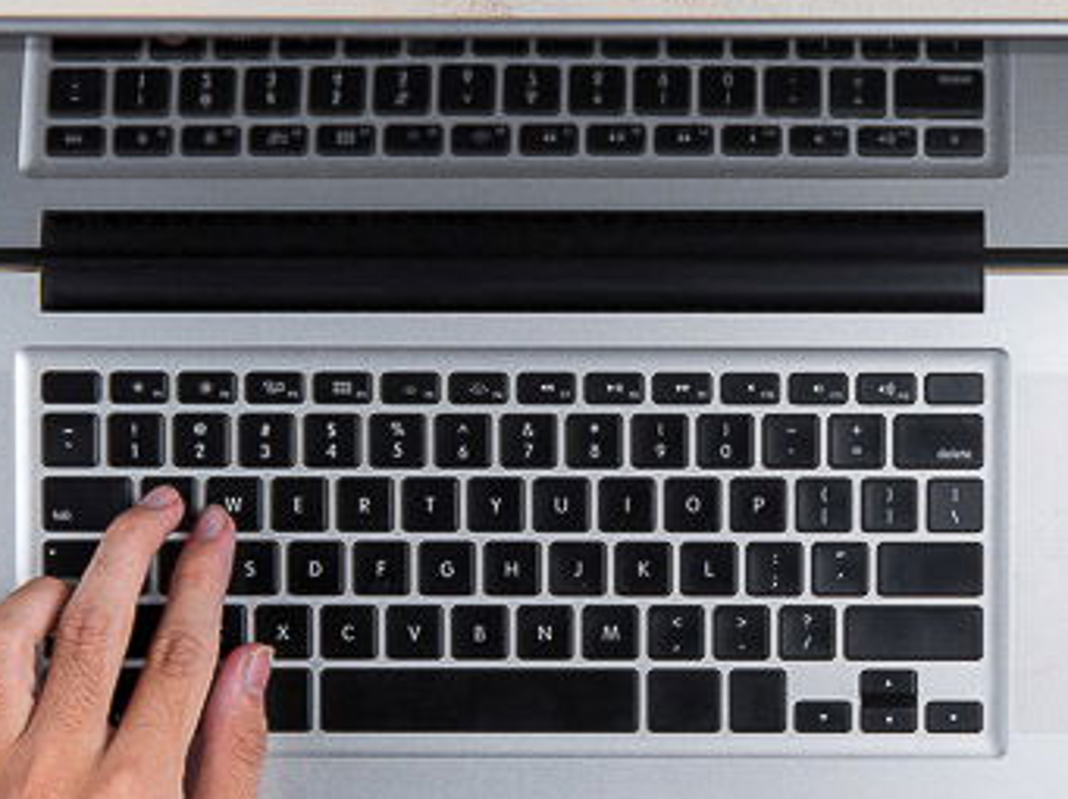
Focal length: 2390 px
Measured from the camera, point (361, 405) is 68.1 centimeters away.
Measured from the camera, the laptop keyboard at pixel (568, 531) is 68.0 centimeters away.
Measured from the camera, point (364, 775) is 68.3 centimeters away.
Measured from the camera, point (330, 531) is 68.0 centimeters away.
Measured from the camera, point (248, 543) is 67.9 centimeters away.
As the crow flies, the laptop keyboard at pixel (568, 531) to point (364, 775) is 9.1 centimeters.
